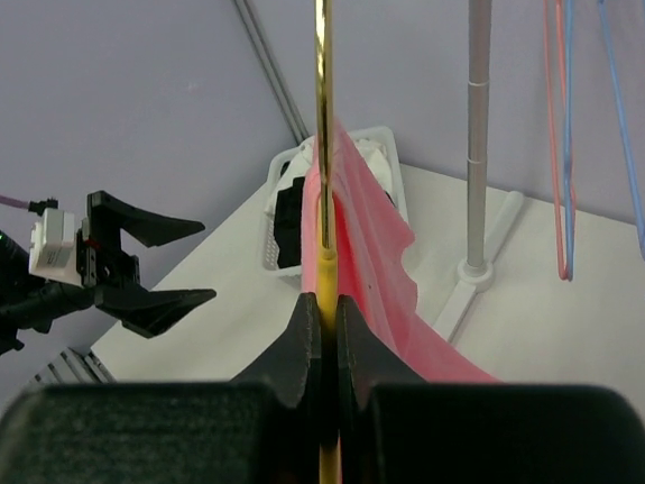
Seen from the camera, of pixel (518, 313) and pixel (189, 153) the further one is pixel (189, 153).
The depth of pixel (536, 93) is 64 centimeters.
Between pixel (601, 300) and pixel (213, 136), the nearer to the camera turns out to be pixel (601, 300).
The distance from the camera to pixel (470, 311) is 67 centimeters.
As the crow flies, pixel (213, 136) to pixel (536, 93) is 67 centimeters.
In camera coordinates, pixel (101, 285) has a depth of 43 centimeters.
